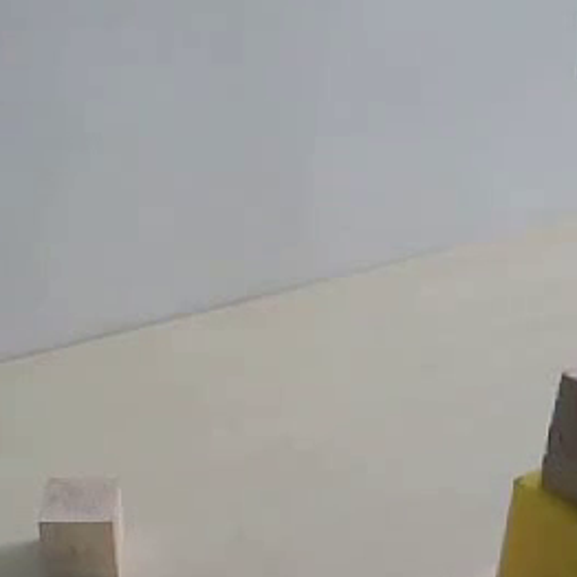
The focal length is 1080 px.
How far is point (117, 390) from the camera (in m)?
0.728
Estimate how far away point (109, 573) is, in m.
0.570
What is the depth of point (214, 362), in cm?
75.7
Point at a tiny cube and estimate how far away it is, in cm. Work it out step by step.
Position in the image: (80, 523)
Endpoints: (40, 529), (120, 529)
Apparent span = 120 - 40 = 80 px
True span ~ 4.1 cm
Distance from the camera = focal length * true span / apparent span = 1080 * 4.1 / 80 = 55.4 cm
